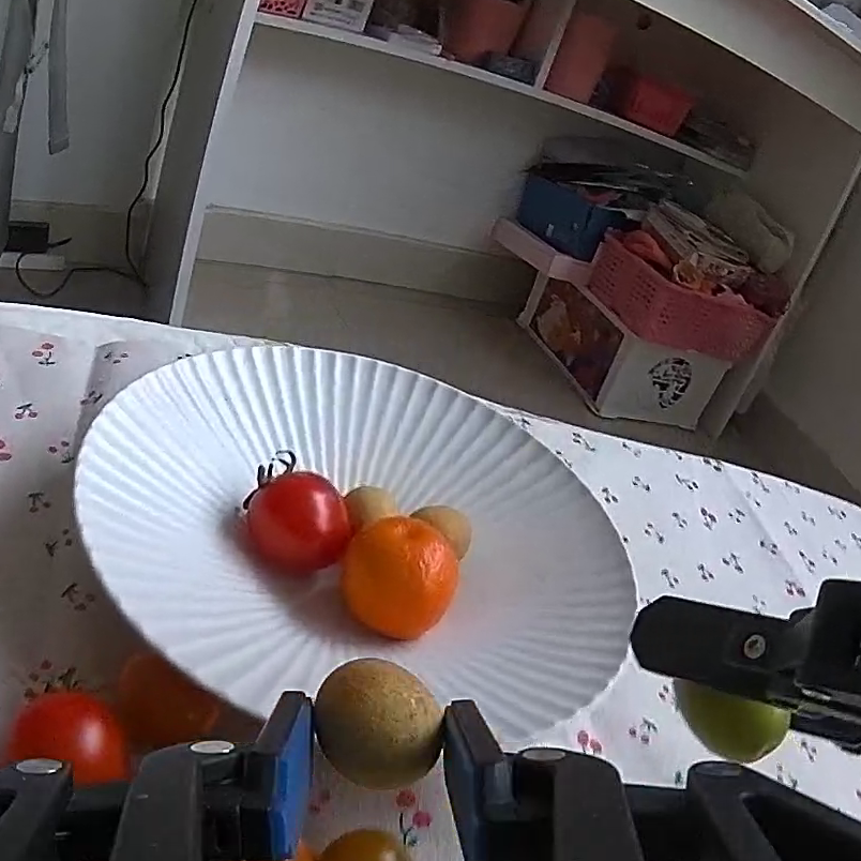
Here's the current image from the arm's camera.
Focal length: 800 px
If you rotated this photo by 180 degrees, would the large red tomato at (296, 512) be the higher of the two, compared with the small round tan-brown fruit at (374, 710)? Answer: no
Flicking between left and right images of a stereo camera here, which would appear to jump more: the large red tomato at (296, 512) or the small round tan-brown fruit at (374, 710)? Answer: the small round tan-brown fruit
